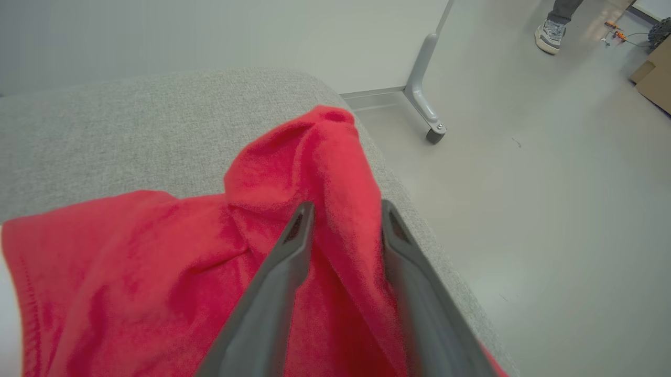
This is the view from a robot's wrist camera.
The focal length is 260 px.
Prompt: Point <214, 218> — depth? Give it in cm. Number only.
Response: 13.9

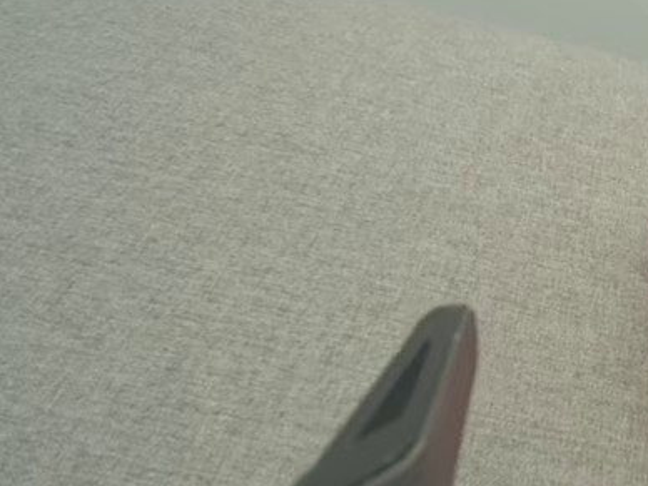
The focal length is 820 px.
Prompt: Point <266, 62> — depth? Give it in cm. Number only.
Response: 32.1

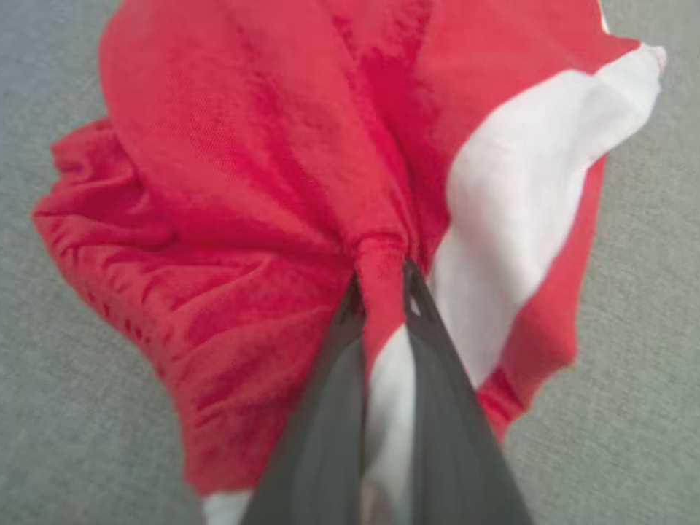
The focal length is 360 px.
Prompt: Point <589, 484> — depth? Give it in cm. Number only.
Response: 10.8

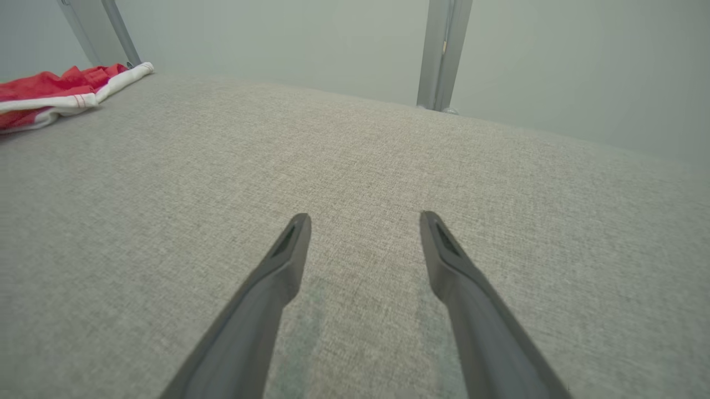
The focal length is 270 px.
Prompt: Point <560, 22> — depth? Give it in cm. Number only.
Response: 42.9

